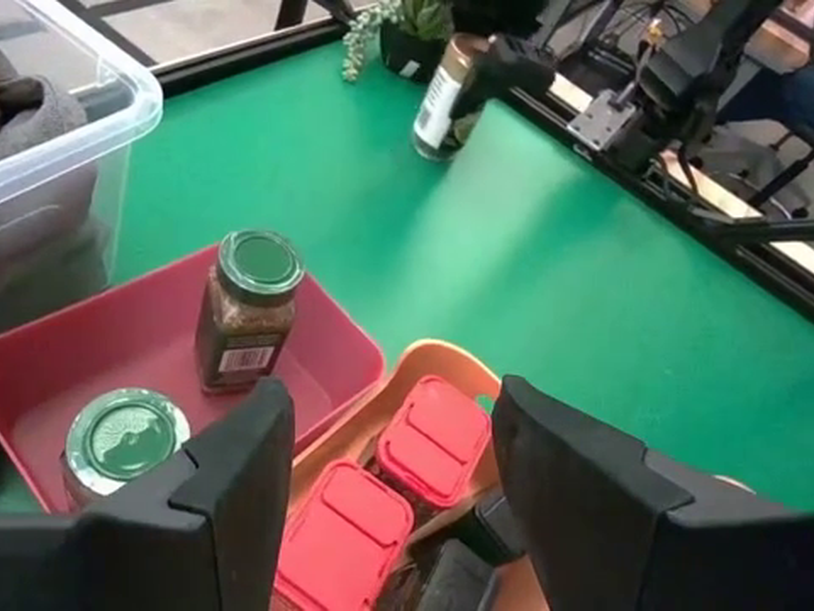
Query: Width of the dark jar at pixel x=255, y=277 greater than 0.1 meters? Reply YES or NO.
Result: NO
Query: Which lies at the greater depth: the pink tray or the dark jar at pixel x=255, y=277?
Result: pink tray
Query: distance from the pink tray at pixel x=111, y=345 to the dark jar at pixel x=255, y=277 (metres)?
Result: 0.108
